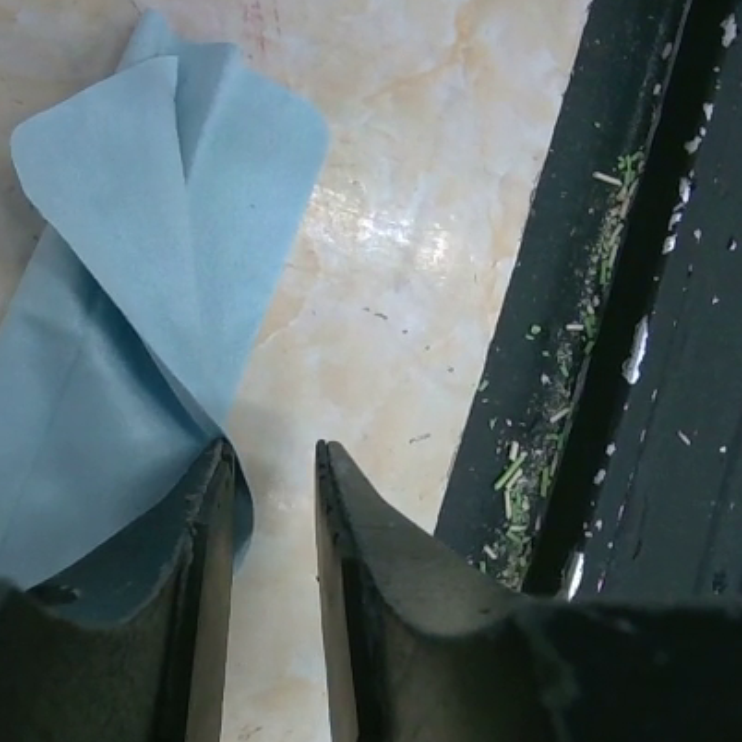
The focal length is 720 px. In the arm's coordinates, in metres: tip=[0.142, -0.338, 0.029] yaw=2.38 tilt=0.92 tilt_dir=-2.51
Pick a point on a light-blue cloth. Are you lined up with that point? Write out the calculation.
Light-blue cloth: pixel (170, 178)
Where the gripper would land, going straight down: (258, 453)
Offset right in the picture ≈ -0.021 m
Offset up in the picture ≈ 0.059 m
Picture right, in the arm's axes = (cos(yaw), sin(yaw)) = (cos(2.38), sin(2.38)) = (-0.724, 0.690)
Picture up, in the arm's axes = (-sin(yaw), cos(yaw)) = (-0.690, -0.724)
Move = offset right × picture right + offset up × picture up = -0.021 × (-0.724, 0.690) + 0.059 × (-0.690, -0.724) = (-0.026, -0.057) m
Goal = tip + move = (0.142, -0.338) + (-0.026, -0.057) = (0.116, -0.395) m
Distance to move = √((-0.026)² + (-0.057)²) = 0.063 m
Lined up (within 0.02 m)? 0.063 ≥ 0.02, so no
